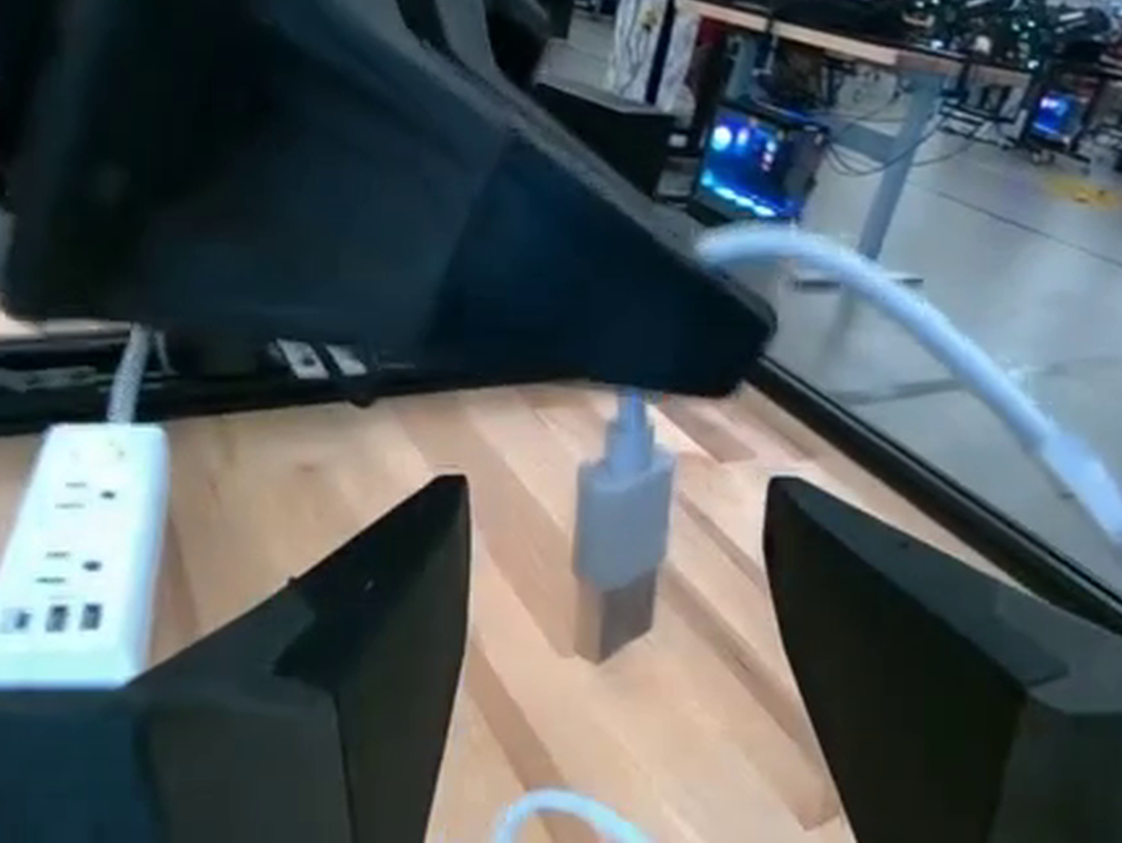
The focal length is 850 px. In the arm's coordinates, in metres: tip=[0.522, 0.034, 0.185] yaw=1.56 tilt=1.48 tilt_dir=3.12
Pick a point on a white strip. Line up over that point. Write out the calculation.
White strip: pixel (66, 551)
Spot straight below the gripper: (625, 509)
Offset right in the image ~ -0.163 m
Offset up in the image ~ 0.153 m (measured parallel to the ground, though from here the point appears below the landing spot)
Image right, in the arm's axes = (cos(yaw), sin(yaw)) = (cos(1.56), sin(1.56)) = (0.011, 1.000)
Image up, in the arm's axes = (-sin(yaw), cos(yaw)) = (-1.000, 0.011)
Move = offset right * image right + offset up * image up = -0.163 * (0.011, 1.000) + 0.153 * (-1.000, 0.011) = (-0.155, -0.161) m
New position = tip + move = (0.522, 0.034) + (-0.155, -0.161) = (0.367, -0.127) m
Length of the move = sqrt((-0.155)**2 + (-0.161)**2) = 0.223 m
Lined up before moving (within 0.02 m)? 0.223 >= 0.02, so no
